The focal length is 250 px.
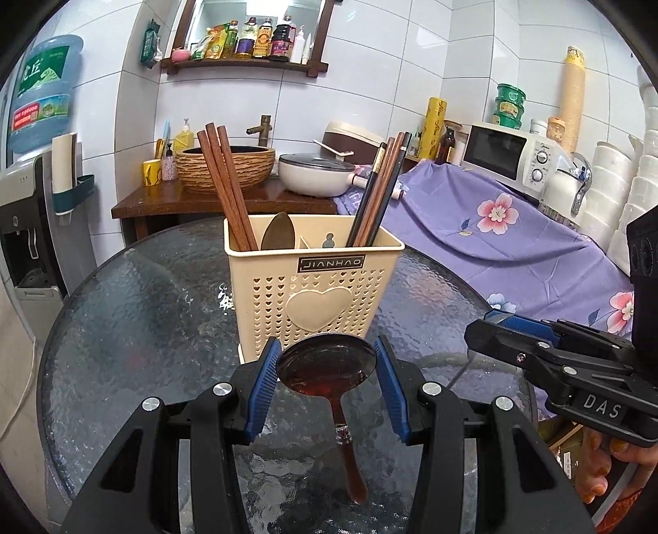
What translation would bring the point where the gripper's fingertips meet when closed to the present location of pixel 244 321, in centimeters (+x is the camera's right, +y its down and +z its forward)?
(-6.6, 0.0, 5.6)

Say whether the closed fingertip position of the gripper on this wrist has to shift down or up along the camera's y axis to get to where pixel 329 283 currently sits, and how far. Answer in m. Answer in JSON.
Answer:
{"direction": "up", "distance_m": 0.029}

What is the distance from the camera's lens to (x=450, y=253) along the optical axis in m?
0.757

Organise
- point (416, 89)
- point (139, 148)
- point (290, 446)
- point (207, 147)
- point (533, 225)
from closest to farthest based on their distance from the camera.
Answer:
point (207, 147) < point (290, 446) < point (533, 225) < point (139, 148) < point (416, 89)

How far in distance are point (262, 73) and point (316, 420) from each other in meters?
1.274

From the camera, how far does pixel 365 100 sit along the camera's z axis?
105.1 centimetres

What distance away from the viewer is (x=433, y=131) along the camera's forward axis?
1041 millimetres

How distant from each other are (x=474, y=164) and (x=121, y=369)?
4.168 ft

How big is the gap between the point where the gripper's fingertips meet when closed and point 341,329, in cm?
10.8

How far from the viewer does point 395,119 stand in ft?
3.755

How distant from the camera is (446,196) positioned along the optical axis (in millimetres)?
907

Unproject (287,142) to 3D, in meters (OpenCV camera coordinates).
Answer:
(-0.199, -0.640, 1.081)

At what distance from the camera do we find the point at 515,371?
295 millimetres

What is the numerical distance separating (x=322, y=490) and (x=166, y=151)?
1205 millimetres

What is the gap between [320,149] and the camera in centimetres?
114.3

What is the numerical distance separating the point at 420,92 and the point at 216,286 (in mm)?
1444

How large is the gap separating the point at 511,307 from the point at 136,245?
37.49 inches

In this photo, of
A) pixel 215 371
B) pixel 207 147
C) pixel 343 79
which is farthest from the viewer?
pixel 343 79

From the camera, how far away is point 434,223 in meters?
0.821

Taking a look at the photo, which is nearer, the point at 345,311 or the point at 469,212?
the point at 345,311

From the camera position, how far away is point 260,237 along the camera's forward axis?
22.2cm

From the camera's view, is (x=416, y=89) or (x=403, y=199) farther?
(x=416, y=89)

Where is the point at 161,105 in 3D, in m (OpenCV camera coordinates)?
(-0.776, -0.791, 0.768)

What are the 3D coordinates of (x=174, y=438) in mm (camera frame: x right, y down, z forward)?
(-53, 56, 61)

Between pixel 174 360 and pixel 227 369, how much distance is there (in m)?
0.067

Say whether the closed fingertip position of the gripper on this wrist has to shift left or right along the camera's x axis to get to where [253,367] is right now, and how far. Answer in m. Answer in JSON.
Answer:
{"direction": "left", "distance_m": 0.030}

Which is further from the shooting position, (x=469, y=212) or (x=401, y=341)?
(x=469, y=212)
